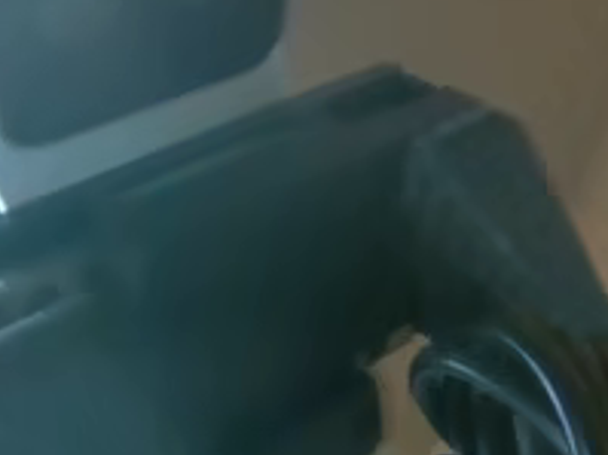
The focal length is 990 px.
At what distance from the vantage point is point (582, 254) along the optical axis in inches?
6.00

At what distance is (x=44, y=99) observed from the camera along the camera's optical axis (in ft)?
0.475

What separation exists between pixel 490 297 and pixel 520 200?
0.017 metres

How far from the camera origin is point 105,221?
0.155 m

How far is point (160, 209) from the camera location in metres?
0.156

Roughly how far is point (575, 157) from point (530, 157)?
783 mm

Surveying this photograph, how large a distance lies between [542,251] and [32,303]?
7.4 centimetres

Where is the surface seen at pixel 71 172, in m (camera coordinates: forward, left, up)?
(0.161, 0.033, 0.007)

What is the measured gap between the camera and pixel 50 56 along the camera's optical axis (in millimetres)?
138

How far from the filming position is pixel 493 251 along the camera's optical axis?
15.4 centimetres

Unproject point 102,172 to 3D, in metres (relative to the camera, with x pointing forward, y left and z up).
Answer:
(0.163, 0.029, 0.008)

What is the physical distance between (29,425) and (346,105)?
77 millimetres

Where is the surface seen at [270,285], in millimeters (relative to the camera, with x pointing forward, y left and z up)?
(164, 4, -9)

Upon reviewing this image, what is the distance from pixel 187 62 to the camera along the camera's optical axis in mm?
153

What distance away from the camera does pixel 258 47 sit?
6.22 inches

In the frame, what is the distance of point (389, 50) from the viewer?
3.027 ft
